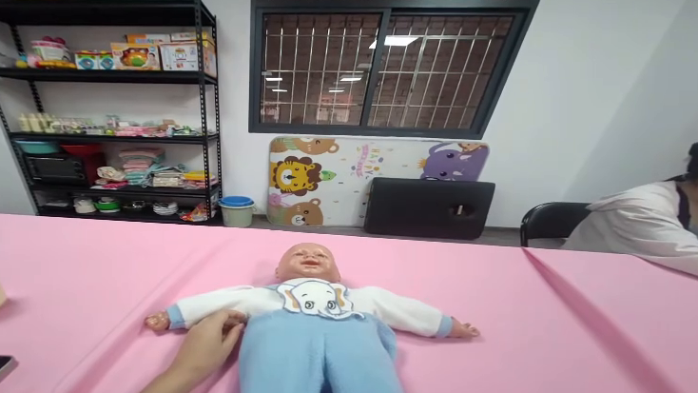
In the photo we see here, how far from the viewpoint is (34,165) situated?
6.146 feet

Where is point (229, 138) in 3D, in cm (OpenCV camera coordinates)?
(-87.4, -57.0, 215.6)

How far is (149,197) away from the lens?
6.815 ft

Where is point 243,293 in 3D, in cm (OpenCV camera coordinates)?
(-16.2, 20.3, 43.6)

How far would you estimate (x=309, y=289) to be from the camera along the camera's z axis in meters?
0.45

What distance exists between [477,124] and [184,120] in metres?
2.17

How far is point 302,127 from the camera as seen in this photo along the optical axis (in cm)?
225.7

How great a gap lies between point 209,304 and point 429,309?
345 millimetres

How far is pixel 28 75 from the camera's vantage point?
1709 millimetres

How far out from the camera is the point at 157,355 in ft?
1.10

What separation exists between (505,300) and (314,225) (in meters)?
1.93

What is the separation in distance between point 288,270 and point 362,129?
83.17 inches

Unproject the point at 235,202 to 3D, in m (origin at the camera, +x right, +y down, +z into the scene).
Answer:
(-0.851, 0.050, 2.178)

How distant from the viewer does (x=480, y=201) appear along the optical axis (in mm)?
2873

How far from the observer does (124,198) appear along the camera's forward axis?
2.09 m

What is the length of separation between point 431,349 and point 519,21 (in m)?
2.51

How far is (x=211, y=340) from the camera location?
330mm
